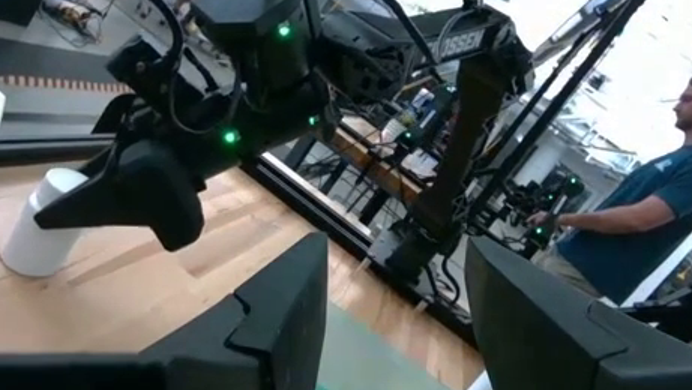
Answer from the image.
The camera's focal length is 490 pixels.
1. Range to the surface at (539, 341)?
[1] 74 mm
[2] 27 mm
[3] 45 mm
[1]
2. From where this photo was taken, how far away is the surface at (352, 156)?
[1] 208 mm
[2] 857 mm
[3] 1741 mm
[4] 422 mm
[3]
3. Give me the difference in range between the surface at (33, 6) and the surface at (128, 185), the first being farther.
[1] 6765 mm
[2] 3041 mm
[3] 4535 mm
[2]
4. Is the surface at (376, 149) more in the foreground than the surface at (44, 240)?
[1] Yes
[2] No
[2]
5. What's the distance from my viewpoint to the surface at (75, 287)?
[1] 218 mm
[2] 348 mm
[2]
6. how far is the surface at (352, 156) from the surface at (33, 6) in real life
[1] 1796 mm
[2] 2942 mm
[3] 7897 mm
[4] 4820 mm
[2]
